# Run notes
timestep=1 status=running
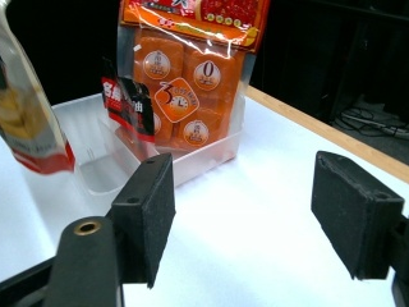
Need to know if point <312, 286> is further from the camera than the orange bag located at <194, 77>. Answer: no
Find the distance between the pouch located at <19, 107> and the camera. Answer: 192 millimeters from the camera.
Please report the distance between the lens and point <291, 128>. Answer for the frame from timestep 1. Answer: 491 millimeters, roughly.
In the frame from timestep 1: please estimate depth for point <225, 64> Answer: Roughly 363 millimeters from the viewpoint.
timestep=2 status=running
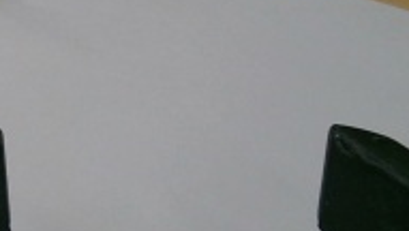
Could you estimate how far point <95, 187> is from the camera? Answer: 231 millimeters.
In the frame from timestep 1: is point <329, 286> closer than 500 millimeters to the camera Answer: yes
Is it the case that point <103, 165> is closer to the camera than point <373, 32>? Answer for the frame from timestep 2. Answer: yes
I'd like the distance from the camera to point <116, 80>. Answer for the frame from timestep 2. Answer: The camera is 297 millimeters from point <116, 80>.
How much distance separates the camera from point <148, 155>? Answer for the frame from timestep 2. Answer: Around 250 millimeters.
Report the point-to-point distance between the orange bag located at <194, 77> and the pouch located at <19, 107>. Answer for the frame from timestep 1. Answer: I'd say 222 millimeters.
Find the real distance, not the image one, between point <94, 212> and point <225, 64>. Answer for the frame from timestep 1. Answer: Somewhere around 247 millimeters.
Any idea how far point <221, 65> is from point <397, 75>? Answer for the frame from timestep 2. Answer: They're about 112 millimeters apart.
